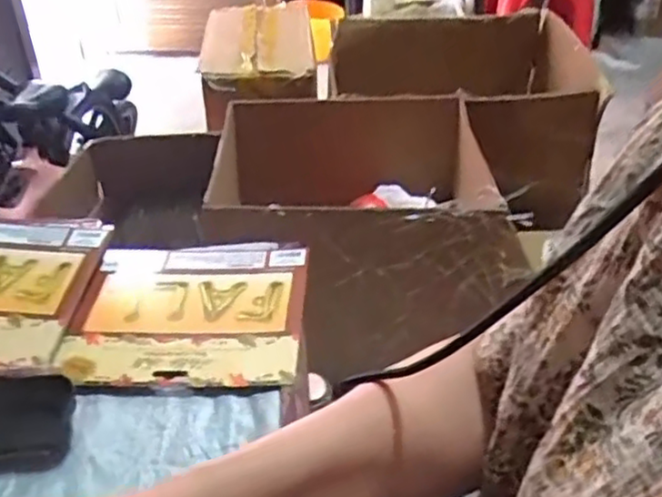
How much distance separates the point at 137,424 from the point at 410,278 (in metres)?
0.637

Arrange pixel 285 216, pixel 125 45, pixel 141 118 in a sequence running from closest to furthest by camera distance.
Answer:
pixel 285 216 → pixel 141 118 → pixel 125 45

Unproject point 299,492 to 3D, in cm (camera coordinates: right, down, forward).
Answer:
(-1.7, 12.9, 36.5)

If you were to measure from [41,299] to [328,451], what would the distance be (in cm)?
31.7

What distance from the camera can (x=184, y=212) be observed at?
154.6 centimetres

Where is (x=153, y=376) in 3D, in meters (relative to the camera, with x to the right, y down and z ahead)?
(-0.136, 0.097, 0.520)

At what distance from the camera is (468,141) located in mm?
1173

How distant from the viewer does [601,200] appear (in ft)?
1.088

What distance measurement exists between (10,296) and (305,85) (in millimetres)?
1006

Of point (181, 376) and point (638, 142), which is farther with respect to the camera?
point (181, 376)

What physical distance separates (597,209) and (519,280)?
0.750 metres

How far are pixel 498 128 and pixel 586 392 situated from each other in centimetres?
117.5

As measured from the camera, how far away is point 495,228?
3.367ft

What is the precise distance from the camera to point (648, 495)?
0.790 feet

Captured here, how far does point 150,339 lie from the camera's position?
550mm

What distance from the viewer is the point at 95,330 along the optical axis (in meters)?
0.554

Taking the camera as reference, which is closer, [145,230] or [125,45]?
[145,230]

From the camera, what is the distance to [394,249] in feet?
3.363

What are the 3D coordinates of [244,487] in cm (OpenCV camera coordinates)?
(-4.5, 12.3, 35.3)

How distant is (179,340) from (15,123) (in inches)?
40.26

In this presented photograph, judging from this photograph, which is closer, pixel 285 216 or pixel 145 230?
pixel 285 216

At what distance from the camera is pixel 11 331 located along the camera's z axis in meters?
0.541

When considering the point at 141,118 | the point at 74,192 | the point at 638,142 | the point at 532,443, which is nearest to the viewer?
the point at 638,142
